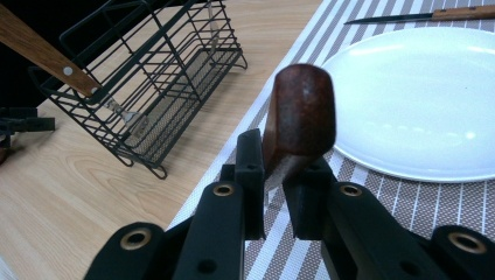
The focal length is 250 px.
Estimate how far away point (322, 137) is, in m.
0.055
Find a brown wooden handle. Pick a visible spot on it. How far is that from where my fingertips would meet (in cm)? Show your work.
Where the fingertips would meet: at (267, 154), depth ≈ 11.2 cm
Brown wooden handle: at (19, 37), depth ≈ 14.4 cm
Ahead = object depth - fingertip depth = 14.4 - 11.2 = 3.2 cm
Right of the fingertips ≈ -13.8 cm
Down from the fingertips ≈ -6.5 cm
Distance = √(ahead² + right² + down²) = √(3.2² + (-13.8)² + (-6.5)²) = 15.6 cm
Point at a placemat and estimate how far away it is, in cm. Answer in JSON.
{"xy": [426, 205], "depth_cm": 18.6}
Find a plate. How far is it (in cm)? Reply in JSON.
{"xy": [413, 76], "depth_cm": 26.4}
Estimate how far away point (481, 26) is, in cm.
28.6
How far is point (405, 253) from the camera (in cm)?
5.0
